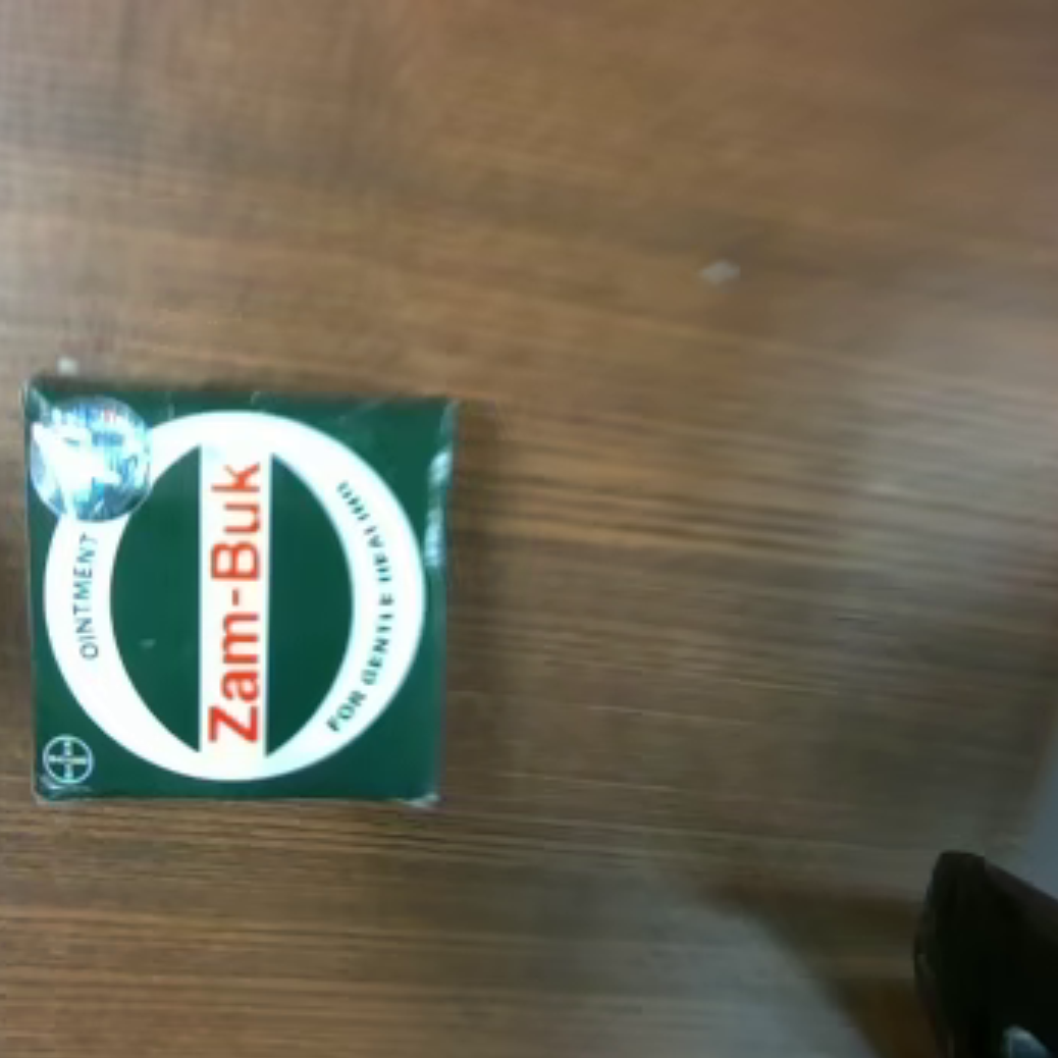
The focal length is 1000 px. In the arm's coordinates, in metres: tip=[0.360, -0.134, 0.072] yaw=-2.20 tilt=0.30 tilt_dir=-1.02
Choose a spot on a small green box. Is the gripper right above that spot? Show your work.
Small green box: at (240, 600)
Going straight down, the gripper lands at: (399, 702)
Offset right in the picture ≈ -0.023 m
Offset up in the picture ≈ 0.017 m
Picture right, in the arm's axes = (cos(yaw), sin(yaw)) = (cos(-2.20), sin(-2.20)) = (-0.589, -0.808)
Picture up, in the arm's axes = (-sin(yaw), cos(yaw)) = (0.808, -0.589)
Move = offset right * picture right + offset up * picture up = -0.023 * (-0.589, -0.808) + 0.017 * (0.808, -0.589) = (0.027, 0.009) m
Target = tip + move = (0.360, -0.134) + (0.027, 0.009) = (0.387, -0.125) m
Length of the move = sqrt(0.027^2 + 0.009^2) = 0.028 m
Lined up (within 0.02 m)? 0.028 >= 0.02, so no
